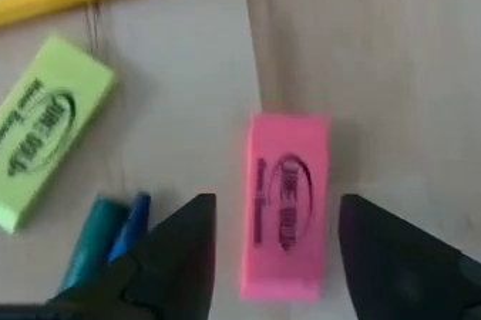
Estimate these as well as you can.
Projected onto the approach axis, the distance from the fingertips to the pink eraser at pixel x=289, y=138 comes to 14 mm.
